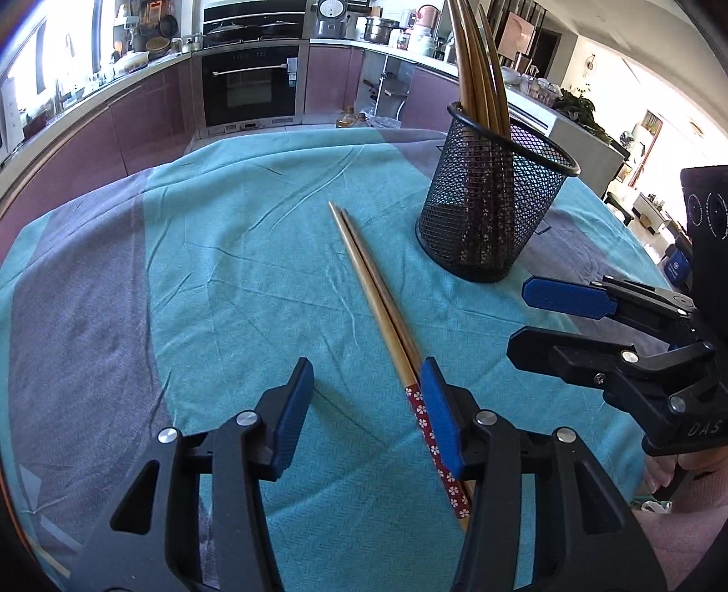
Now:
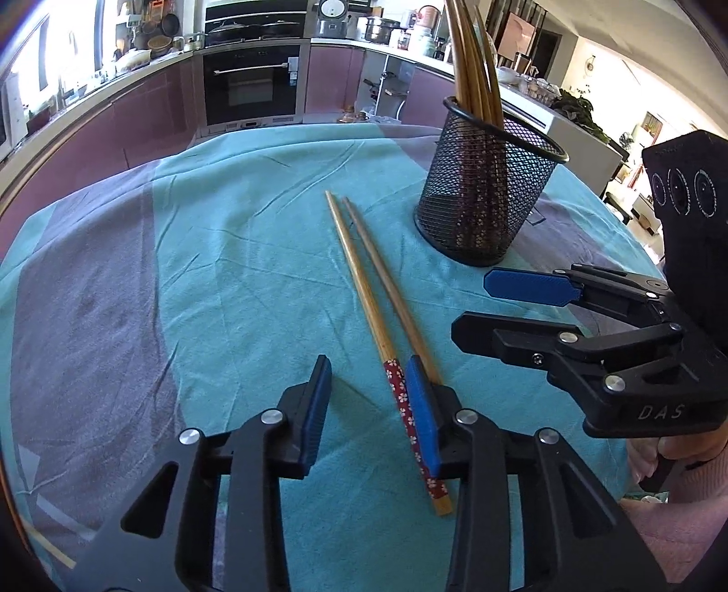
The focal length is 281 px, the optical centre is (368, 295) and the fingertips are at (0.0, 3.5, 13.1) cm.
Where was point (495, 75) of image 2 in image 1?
[501, 82]
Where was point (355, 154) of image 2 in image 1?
[354, 161]
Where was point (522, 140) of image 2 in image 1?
[532, 152]
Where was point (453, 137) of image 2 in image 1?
[458, 147]
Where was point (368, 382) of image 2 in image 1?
[368, 413]
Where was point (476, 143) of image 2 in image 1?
[483, 154]
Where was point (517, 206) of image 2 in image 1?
[523, 220]
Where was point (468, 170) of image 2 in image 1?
[474, 183]
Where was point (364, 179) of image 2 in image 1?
[363, 189]
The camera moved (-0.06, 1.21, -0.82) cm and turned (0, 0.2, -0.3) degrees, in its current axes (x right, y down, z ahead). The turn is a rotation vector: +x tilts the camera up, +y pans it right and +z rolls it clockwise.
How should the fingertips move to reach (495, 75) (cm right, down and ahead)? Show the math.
In image 1: (501, 82)
Lens distortion: too large to triangulate
Estimated depth ≈ 14.4 cm
Right of the camera ≈ 9.4 cm
Down from the camera ≈ -16.3 cm
Offset = (right, down, depth) - fingertips = (9.4, -16.3, 14.4) - (0.0, 3.5, 13.1) = (9.4, -19.8, 1.3) cm
Between the fingers? no
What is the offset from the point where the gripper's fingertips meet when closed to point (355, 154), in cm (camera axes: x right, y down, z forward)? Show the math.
In image 1: (354, 161)
Lens distortion: small
Without the rotation = (354, 161) rotated by (0, -0.2, 0.3) degrees = (354, 161)
Disparity in y = 161 - 154 = 7 px, too small to triangulate
Estimated depth ≈ 24.9 cm
Right of the camera ≈ -1.3 cm
Down from the camera ≈ -13.8 cm
Offset = (right, down, depth) - fingertips = (-1.3, -13.8, 24.9) - (0.0, 3.5, 13.1) = (-1.3, -17.3, 11.8) cm
Between the fingers? no
